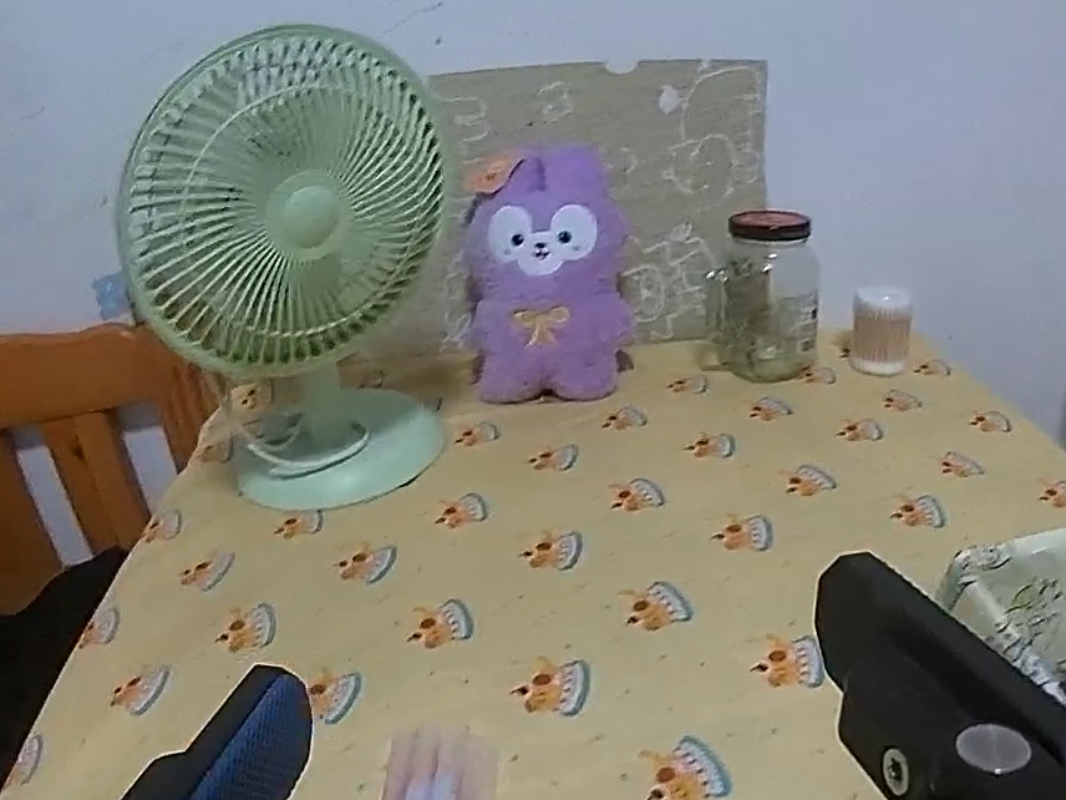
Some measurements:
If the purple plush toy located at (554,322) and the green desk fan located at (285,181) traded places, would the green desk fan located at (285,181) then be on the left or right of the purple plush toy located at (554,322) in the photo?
right
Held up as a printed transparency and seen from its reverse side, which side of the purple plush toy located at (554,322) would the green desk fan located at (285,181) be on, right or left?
right
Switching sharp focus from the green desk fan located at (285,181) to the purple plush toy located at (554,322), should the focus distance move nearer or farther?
farther
